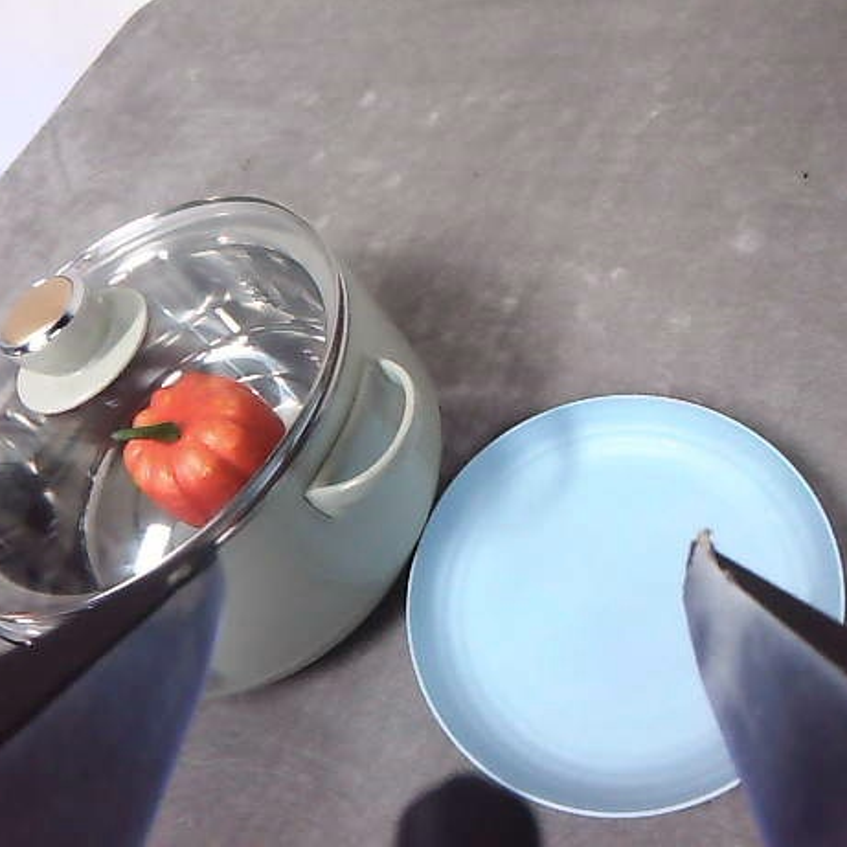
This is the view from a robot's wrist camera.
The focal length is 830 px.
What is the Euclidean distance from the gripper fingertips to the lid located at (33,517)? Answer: 38.1 cm
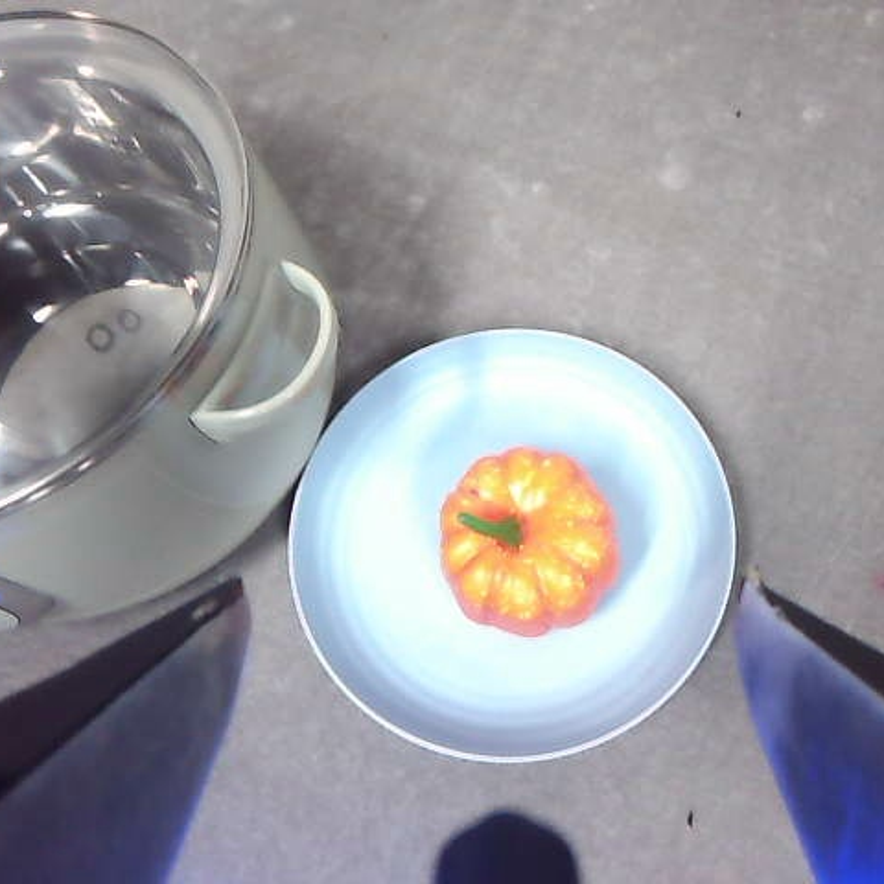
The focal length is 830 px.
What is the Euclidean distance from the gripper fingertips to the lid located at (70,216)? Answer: 38.2 cm
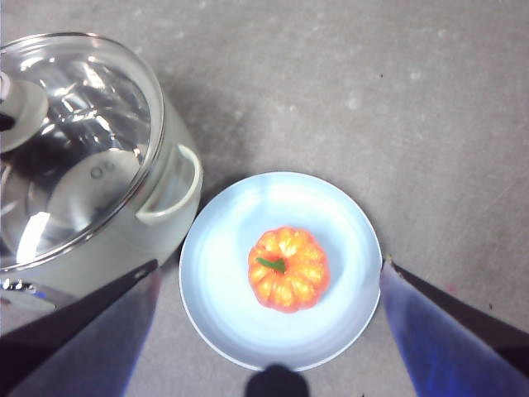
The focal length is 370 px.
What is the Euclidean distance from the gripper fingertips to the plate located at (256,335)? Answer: 25.3 cm
